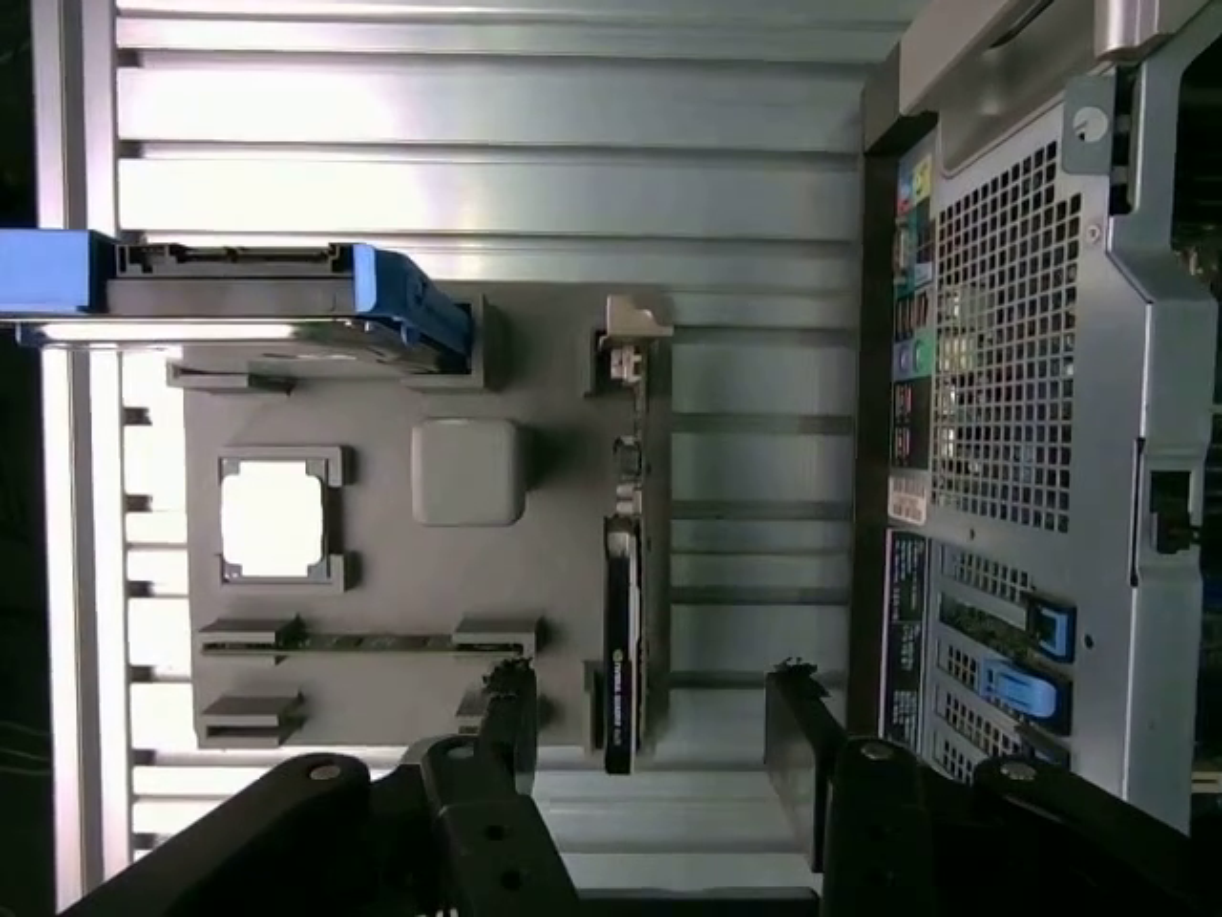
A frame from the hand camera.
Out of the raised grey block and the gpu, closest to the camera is the raised grey block.
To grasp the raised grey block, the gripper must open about 30 millimetres.
